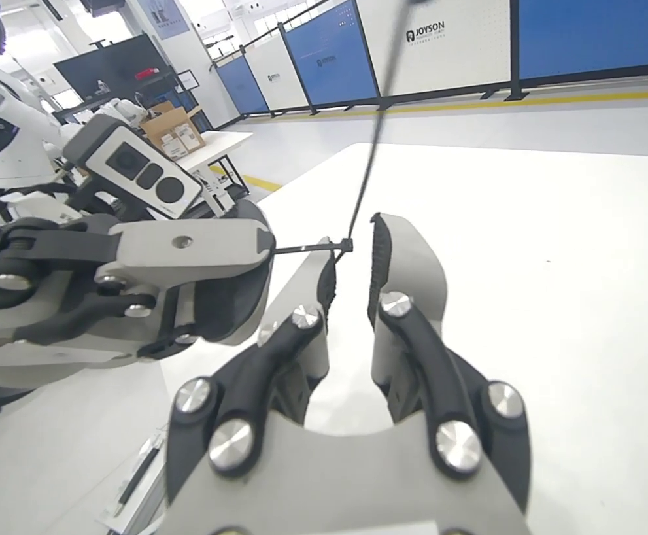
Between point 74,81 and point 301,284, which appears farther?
point 74,81

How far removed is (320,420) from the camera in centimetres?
26.9

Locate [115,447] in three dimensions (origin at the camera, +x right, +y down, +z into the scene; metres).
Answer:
(-0.805, 0.703, 1.408)

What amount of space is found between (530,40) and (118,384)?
3.257m

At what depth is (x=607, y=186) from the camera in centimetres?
29.0

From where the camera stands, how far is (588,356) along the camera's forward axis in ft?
0.658

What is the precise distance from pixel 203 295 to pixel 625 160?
1.601 feet

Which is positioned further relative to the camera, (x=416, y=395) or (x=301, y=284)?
(x=301, y=284)

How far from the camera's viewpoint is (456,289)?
29.5 cm

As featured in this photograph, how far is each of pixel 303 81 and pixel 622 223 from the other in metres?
4.214

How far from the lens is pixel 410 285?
9.4 centimetres

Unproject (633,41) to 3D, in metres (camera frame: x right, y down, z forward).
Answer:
(1.848, -1.348, 1.316)

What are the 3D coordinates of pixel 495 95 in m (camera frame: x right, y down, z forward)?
(1.431, -1.438, 2.079)

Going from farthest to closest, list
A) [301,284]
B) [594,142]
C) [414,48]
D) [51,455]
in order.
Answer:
1. [414,48]
2. [51,455]
3. [594,142]
4. [301,284]

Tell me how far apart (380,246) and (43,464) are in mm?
2033

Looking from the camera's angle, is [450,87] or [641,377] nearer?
[641,377]

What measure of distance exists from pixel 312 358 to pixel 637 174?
0.445 m

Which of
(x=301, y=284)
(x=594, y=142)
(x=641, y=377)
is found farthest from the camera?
(x=594, y=142)

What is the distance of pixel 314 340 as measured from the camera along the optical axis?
0.086 meters

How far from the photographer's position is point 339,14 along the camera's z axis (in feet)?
8.685

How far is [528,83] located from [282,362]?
280.5 cm

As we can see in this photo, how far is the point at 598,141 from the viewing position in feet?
4.168

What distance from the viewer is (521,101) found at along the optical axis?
72.42 inches
